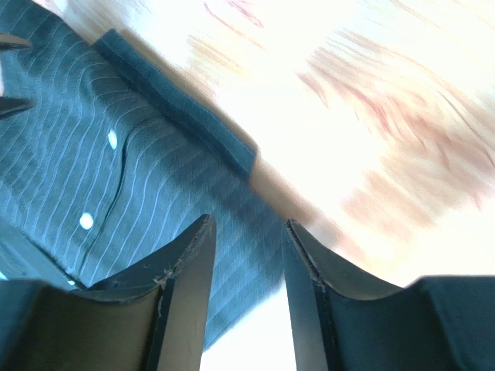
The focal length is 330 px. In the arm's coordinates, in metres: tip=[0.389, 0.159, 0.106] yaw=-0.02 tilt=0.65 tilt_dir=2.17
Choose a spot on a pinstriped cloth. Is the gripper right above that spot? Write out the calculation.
Pinstriped cloth: at (49, 170)
Where the gripper would land: (303, 164)
Offset right in the picture ≈ -0.210 m
Offset up in the picture ≈ -0.019 m
Picture right, in the arm's axes = (cos(yaw), sin(yaw)) = (cos(-0.02), sin(-0.02)) = (1.000, -0.020)
Picture up, in the arm's axes = (-sin(yaw), cos(yaw)) = (0.020, 1.000)
Move = offset right × picture right + offset up × picture up = -0.210 × (1.000, -0.020) + (-0.019) × (0.020, 1.000) = (-0.210, -0.015) m
New position = tip + move = (0.389, 0.159) + (-0.210, -0.015) = (0.179, 0.144) m
Distance to move = √((-0.210)² + (-0.015)²) = 0.211 m
Lined up (within 0.02 m)? 0.211 ≥ 0.02, so no
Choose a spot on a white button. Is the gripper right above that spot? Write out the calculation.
White button: at (86, 222)
Where the gripper would land: (303, 164)
Offset right in the picture ≈ -0.175 m
Offset up in the picture ≈ -0.061 m
Picture right, in the arm's axes = (cos(yaw), sin(yaw)) = (cos(-0.02), sin(-0.02)) = (1.000, -0.020)
Picture up, in the arm's axes = (-sin(yaw), cos(yaw)) = (0.020, 1.000)
Move = offset right × picture right + offset up × picture up = -0.175 × (1.000, -0.020) + (-0.061) × (0.020, 1.000) = (-0.176, -0.057) m
New position = tip + move = (0.389, 0.159) + (-0.176, -0.057) = (0.213, 0.102) m
Distance to move = √((-0.176)² + (-0.057)²) = 0.185 m
Lined up (within 0.02 m)? 0.185 ≥ 0.02, so no
